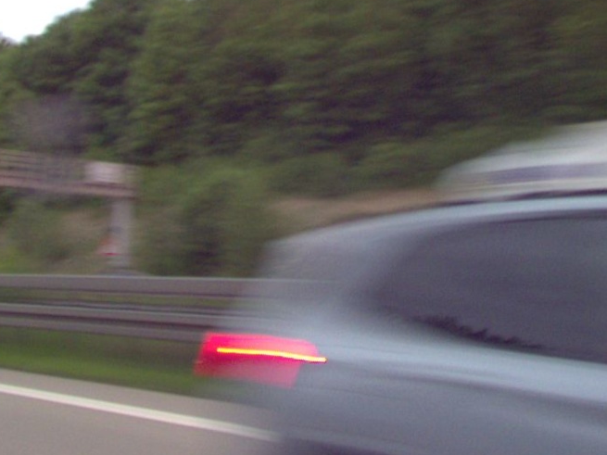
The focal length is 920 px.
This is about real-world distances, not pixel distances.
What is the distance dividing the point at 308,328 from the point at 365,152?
176 ft

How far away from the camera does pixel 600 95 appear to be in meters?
46.0

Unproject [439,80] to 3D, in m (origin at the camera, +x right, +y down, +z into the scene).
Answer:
(8.77, -9.20, 59.29)

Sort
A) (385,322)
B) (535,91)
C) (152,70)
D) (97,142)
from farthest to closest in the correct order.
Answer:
(97,142)
(152,70)
(535,91)
(385,322)

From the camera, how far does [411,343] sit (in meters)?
4.04

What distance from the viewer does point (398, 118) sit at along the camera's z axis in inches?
2267

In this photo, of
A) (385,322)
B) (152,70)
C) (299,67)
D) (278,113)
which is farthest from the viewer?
(152,70)

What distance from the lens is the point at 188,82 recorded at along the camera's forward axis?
7536cm

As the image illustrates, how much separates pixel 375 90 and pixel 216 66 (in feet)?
38.5

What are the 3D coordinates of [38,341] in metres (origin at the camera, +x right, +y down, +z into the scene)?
(-3.96, 1.65, 13.97)

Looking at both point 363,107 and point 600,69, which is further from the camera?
point 363,107

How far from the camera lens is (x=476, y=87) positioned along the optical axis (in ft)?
170

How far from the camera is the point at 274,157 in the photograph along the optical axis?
202 ft

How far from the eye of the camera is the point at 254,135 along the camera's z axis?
64988 mm

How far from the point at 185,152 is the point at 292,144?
9.27 meters

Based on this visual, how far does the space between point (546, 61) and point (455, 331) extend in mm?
54485

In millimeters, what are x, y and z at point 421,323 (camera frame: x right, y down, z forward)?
(603, 478, 4698)

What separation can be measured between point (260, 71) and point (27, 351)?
179ft

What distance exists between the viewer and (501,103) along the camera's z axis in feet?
171

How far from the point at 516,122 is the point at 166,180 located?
2668 cm

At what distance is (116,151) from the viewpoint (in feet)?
253

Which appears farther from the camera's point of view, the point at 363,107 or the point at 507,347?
the point at 363,107

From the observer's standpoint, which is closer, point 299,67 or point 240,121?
point 299,67
